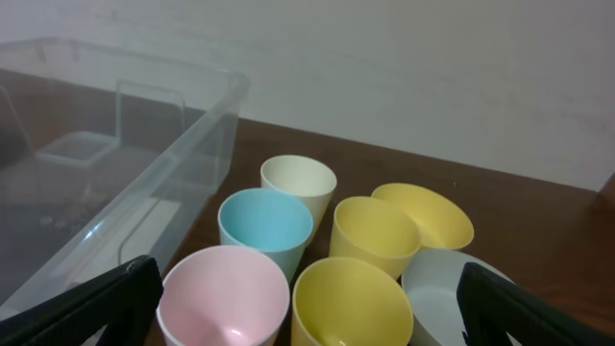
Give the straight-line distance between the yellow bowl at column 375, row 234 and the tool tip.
Close to 23.0 cm.
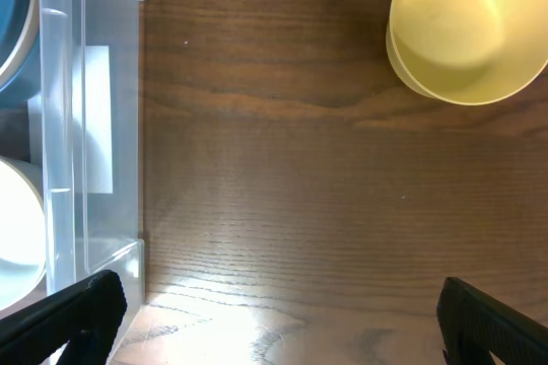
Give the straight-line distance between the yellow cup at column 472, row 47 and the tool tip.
Close to 28.0 cm.
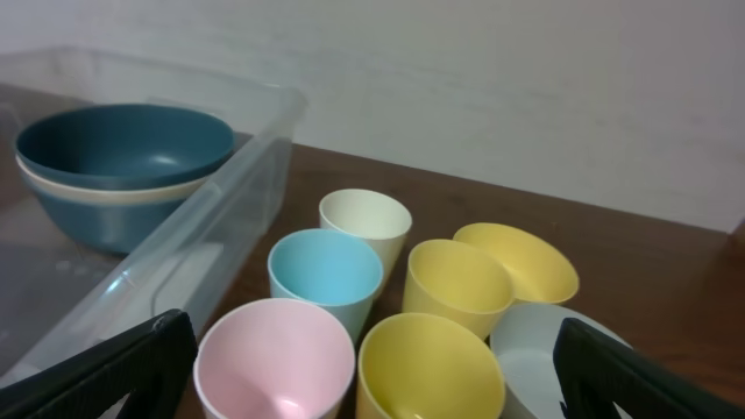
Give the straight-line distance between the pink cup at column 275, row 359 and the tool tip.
Close to 16.2 cm.
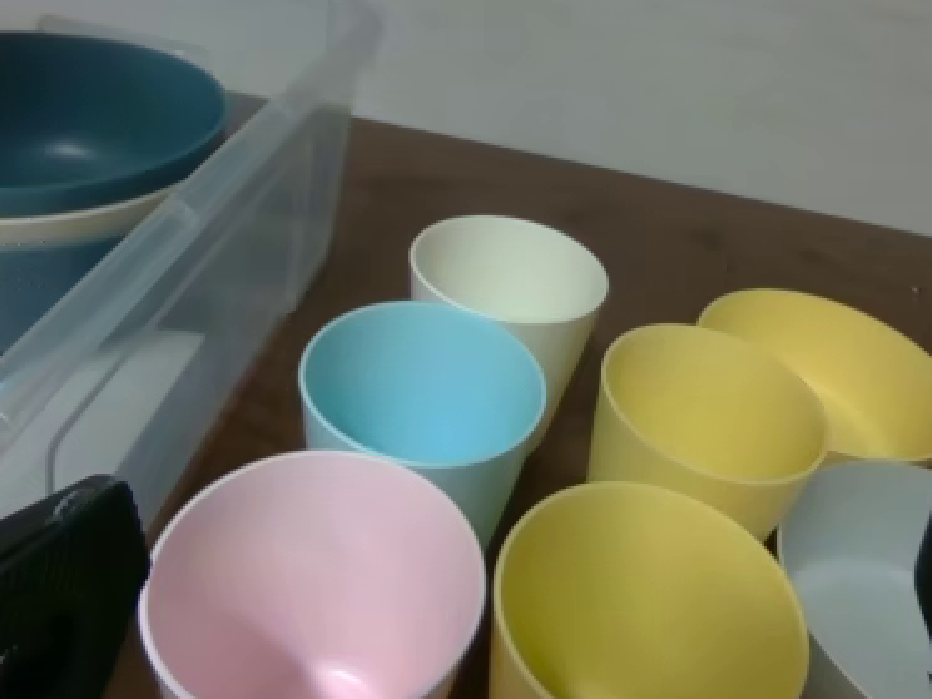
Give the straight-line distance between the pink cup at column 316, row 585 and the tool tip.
Close to 16.3 cm.
